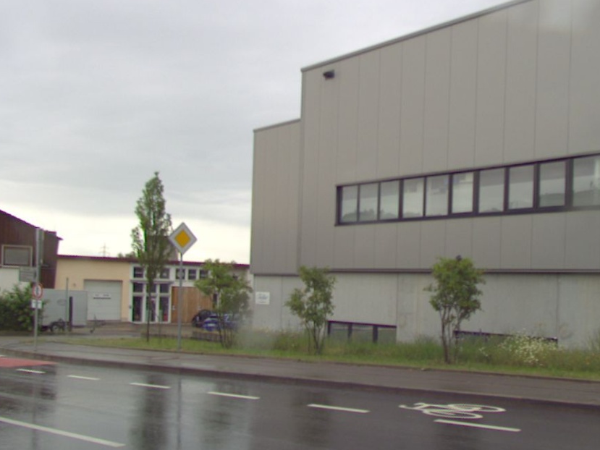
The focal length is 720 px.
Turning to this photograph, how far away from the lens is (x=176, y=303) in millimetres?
57533

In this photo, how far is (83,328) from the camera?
43.7 meters

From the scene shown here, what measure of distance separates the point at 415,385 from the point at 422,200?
42.8 feet

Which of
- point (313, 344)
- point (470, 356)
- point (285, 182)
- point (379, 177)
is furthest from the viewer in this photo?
point (285, 182)

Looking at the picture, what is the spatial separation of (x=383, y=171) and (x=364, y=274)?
348 cm

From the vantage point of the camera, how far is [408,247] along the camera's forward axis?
74.6ft

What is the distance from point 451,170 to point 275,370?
10.7 metres

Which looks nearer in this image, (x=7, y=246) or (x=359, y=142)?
(x=359, y=142)

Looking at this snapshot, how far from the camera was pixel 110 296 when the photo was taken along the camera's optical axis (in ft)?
180

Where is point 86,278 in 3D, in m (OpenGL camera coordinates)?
(-15.66, -3.82, -53.69)

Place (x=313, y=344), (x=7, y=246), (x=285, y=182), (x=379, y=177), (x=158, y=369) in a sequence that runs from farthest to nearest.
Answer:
(x=7, y=246) → (x=285, y=182) → (x=379, y=177) → (x=313, y=344) → (x=158, y=369)

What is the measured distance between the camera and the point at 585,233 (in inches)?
718

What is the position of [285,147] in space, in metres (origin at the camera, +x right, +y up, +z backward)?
(-0.68, 3.74, -36.45)

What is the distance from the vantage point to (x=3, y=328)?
39839 millimetres

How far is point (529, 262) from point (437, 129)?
5.20 meters

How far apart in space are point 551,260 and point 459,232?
3172 mm

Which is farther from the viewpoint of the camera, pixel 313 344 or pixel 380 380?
pixel 313 344

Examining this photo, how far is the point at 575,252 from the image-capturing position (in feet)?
60.2

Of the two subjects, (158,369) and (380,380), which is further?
(158,369)

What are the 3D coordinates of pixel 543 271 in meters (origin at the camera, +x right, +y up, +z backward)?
(6.52, -1.21, -19.04)

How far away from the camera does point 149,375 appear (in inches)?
556

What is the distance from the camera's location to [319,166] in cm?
2664

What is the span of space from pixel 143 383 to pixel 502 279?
1160 centimetres
